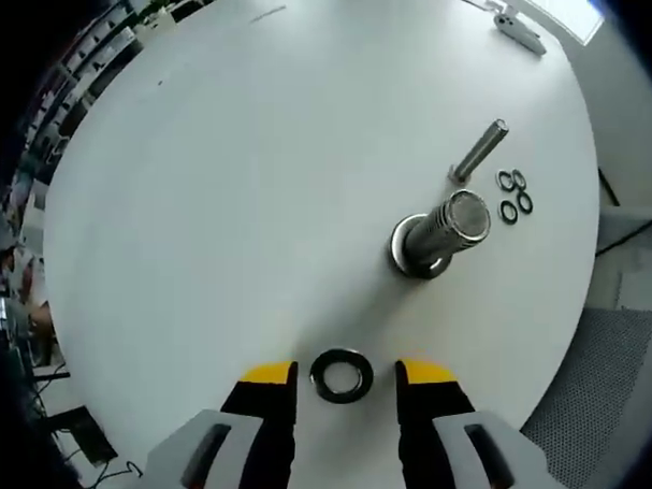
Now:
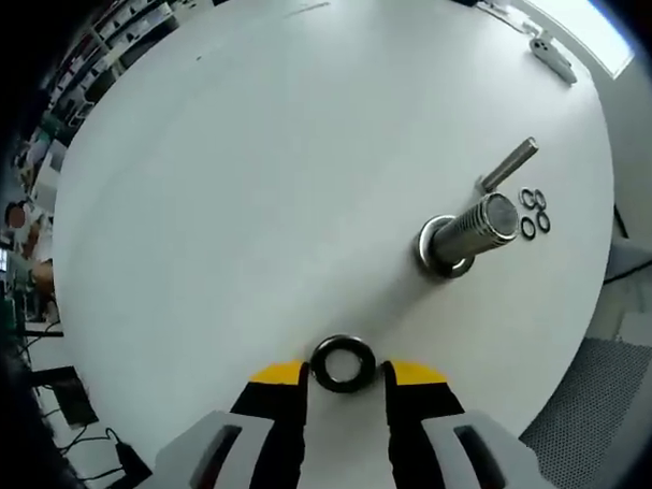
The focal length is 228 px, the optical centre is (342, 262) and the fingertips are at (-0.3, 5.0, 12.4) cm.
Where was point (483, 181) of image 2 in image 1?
[456, 170]
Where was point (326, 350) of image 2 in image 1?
[323, 364]
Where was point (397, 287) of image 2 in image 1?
[380, 293]
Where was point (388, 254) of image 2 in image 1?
[364, 260]
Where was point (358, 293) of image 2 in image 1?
[342, 304]
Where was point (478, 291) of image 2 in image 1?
[464, 285]
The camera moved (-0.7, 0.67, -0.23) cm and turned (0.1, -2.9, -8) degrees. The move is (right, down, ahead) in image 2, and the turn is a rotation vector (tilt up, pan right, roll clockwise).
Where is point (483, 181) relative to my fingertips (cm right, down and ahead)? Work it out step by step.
In image 1: (456, 170)
Lens distortion: too large to triangulate
Depth ~ 13.1 cm
Right of the camera ~ 9.9 cm
Down from the camera ~ -5.7 cm
From the fingertips = (right, down, depth) - fingertips = (9.9, -5.7, 13.1) - (-0.3, 5.0, 12.4) = (10.2, -10.7, 0.7) cm
Would closing now pinch that exact spot? no
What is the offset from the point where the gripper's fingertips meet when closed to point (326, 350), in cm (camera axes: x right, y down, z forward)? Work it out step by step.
In image 1: (323, 364)
Lens distortion: too large to triangulate
Depth ~ 12.3 cm
Right of the camera ~ -0.9 cm
Down from the camera ~ 5.0 cm
From the fingertips = (right, down, depth) - fingertips = (-0.9, 5.0, 12.3) - (-0.3, 5.0, 12.4) = (-0.6, 0.0, -0.1) cm
Would closing now pinch that exact spot? yes
